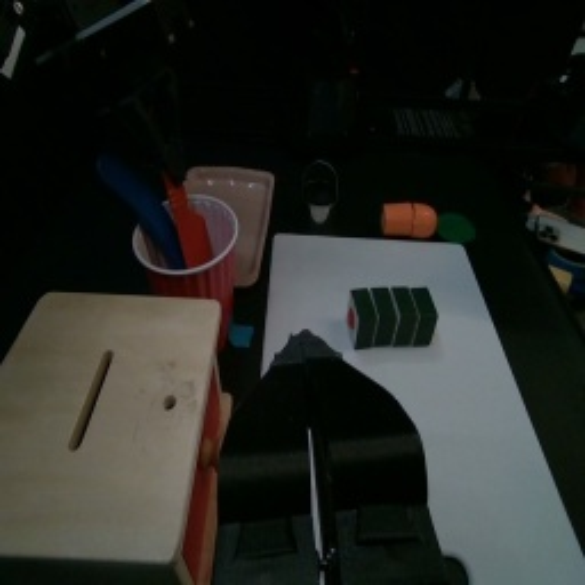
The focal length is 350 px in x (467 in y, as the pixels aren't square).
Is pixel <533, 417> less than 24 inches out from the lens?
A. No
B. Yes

B.

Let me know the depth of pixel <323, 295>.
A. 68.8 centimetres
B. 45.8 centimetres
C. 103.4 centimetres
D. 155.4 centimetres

B.

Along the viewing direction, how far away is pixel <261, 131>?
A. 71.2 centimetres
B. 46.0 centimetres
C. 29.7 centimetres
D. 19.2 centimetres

A.

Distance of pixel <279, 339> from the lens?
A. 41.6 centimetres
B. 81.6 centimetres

A.

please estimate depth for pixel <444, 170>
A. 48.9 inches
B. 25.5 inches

B.

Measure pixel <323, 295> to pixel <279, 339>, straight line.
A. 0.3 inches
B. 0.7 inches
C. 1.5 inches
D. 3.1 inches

D.

